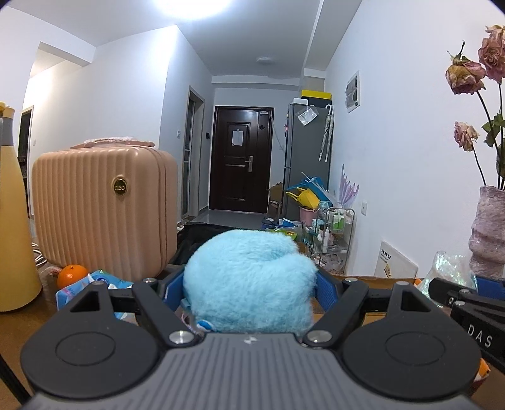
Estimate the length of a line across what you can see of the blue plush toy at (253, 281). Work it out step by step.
Physical size ≈ 7.1 cm
Edge pixels: (183, 280), (315, 282)
Size in the image = √((315 - 183)² + (282 - 280)²) = 132 px
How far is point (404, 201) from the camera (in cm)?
106.0
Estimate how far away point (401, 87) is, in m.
1.001
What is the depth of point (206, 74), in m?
3.628
